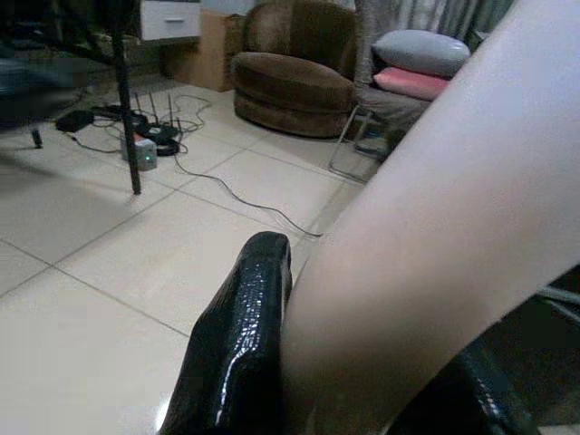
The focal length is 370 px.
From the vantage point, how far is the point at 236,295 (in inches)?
2.50

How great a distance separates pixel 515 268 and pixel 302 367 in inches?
1.40

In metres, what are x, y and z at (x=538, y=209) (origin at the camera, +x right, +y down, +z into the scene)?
(0.035, 0.000, 0.051)

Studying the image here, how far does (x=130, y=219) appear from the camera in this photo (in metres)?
1.10

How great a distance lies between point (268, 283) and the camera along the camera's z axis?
67mm

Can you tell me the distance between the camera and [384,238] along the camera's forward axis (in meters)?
0.06

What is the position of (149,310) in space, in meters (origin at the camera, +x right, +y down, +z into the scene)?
(-0.323, 0.224, 0.849)

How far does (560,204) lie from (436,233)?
1.7 cm

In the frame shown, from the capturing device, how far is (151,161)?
1372mm

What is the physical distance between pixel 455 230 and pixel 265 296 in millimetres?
32

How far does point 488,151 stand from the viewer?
0.05m

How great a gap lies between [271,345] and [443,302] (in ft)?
0.09

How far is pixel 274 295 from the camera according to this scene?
2.56 inches

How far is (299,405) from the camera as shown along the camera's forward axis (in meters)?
0.06

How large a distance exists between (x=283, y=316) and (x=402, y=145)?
0.04m

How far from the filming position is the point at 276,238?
0.09 meters

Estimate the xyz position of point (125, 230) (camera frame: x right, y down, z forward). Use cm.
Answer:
(-47.3, 5.0, 105.8)
